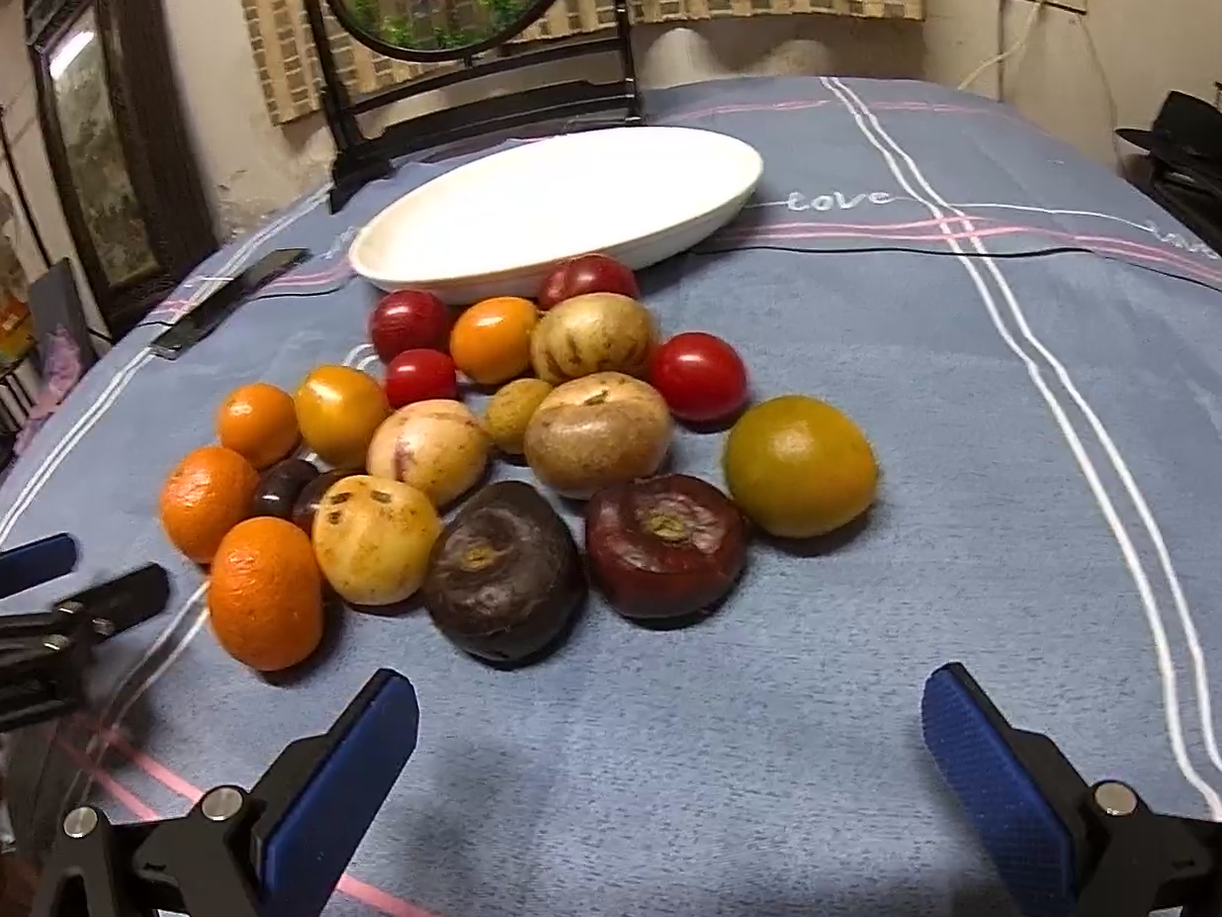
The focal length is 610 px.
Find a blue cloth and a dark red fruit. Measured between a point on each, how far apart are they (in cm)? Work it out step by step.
Blue cloth: at (660, 885), depth: about 10.3 cm
Dark red fruit: at (666, 542), depth: about 14.8 cm
Offset across the image: about 6.6 cm
Depth offset = 14.8 - 10.3 = 4.5 cm
Total distance = sqrt(offset across the image^2 + depth offset^2) = sqrt(6.6^2 + 4.5^2) = 8.0 cm
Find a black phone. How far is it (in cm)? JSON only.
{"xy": [199, 323], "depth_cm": 36.3}
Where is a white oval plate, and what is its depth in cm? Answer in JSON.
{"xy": [639, 194], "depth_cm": 36.5}
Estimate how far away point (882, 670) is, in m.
0.133
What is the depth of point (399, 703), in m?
0.100
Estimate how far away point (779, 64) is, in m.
0.979
